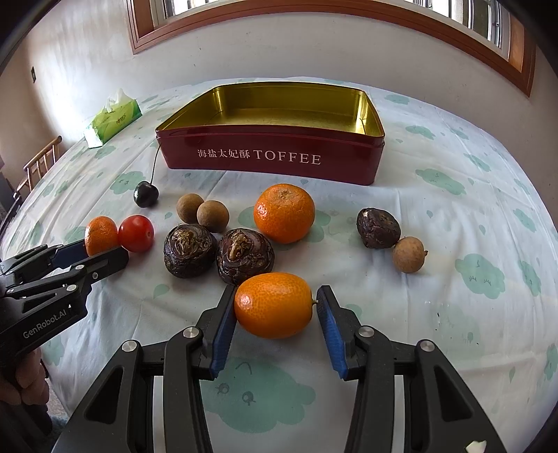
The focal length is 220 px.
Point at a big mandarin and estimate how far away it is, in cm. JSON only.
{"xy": [284, 213], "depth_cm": 13.2}
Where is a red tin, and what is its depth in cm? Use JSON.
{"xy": [272, 157], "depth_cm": 18.1}
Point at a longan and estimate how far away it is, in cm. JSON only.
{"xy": [409, 254], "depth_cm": 11.9}
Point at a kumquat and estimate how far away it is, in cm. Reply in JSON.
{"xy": [273, 305], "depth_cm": 9.4}
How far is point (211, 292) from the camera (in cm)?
13.2
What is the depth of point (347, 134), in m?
0.147
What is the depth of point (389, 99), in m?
0.361
